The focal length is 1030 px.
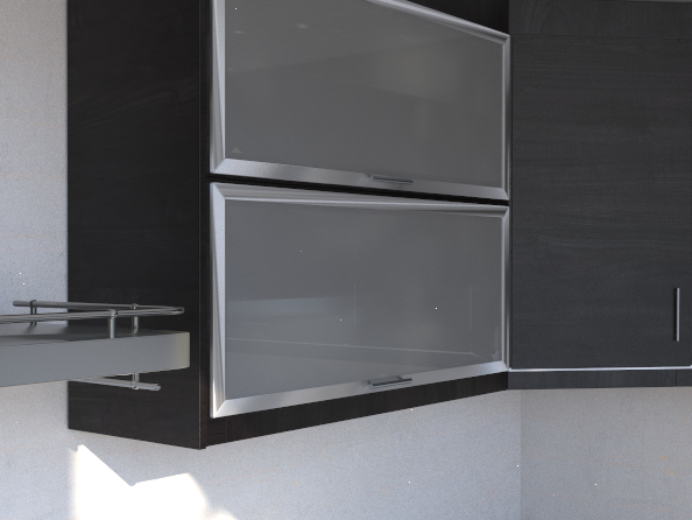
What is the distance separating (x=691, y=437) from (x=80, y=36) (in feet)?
6.13

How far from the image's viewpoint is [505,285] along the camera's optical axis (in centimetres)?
233

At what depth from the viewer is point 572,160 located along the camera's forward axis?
7.77 ft

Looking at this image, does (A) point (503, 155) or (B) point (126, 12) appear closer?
(B) point (126, 12)

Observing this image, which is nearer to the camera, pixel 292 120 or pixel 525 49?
pixel 292 120

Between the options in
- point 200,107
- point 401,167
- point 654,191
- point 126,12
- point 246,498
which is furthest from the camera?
point 654,191

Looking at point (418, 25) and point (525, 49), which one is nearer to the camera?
point (418, 25)

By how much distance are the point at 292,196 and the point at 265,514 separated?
81cm

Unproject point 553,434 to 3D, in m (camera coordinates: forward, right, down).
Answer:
(3.01, 0.61, 0.51)

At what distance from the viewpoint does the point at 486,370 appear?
7.46 ft

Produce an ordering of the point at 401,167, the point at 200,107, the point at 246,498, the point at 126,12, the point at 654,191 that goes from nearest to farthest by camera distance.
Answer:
1. the point at 200,107
2. the point at 126,12
3. the point at 401,167
4. the point at 246,498
5. the point at 654,191

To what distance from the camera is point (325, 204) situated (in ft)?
6.13

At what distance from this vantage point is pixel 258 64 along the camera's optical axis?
1744 mm

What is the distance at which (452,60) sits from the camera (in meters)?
2.18

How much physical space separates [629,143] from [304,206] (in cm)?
93

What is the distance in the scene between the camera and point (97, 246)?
1820 mm

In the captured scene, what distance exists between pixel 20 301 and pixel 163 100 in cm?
40

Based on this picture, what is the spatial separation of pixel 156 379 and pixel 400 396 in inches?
21.1

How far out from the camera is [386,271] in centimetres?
201

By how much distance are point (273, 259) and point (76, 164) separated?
0.40m

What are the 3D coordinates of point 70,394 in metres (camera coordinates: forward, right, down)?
(1.87, -0.49, 0.24)

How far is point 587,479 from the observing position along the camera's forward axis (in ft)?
9.63

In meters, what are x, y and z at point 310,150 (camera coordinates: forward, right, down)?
(1.84, -0.06, -0.19)
